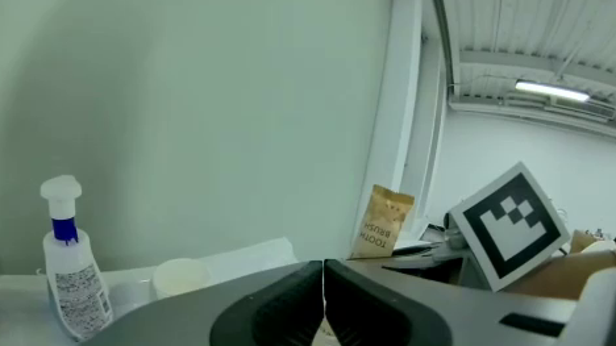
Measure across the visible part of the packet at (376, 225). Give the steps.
Physical size ~ 3.9 cm
Edge pixels: (362, 221), (399, 232)
Size in pixels = sqrt((399 - 362)**2 + (232 - 221)**2) = 39 px
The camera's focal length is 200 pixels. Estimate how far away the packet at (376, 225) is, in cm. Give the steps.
Distance from the camera = focal length * physical size / size in pixels = 200 * 3.9 / 39 = 20.0 cm
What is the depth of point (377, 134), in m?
1.036
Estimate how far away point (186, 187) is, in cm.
35.8
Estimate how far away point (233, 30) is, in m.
0.364
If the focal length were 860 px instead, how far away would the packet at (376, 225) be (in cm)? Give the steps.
Distance from the camera = focal length * physical size / size in pixels = 860 * 3.9 / 39 = 86.0 cm
